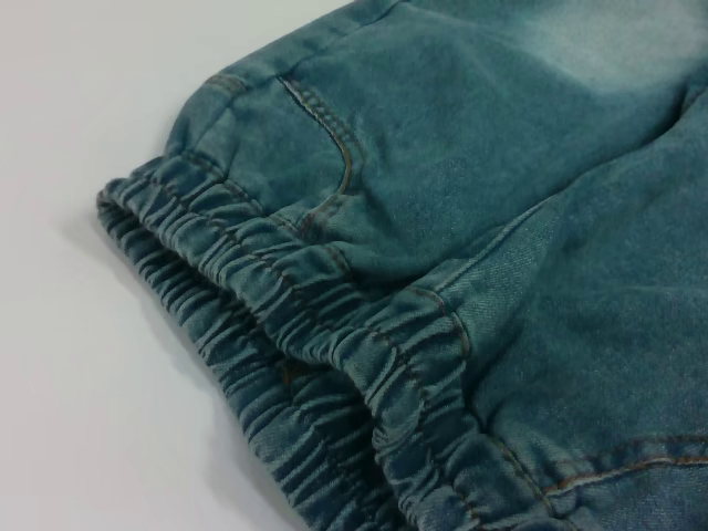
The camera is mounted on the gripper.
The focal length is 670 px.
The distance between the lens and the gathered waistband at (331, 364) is 239 mm.
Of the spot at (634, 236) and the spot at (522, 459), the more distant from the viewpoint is the spot at (634, 236).
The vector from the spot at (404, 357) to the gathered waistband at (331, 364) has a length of 26 mm.
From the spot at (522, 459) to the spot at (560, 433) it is 18 mm.
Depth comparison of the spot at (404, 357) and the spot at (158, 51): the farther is the spot at (158, 51).
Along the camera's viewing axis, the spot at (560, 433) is 240 mm out.
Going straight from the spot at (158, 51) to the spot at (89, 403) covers 192 mm.
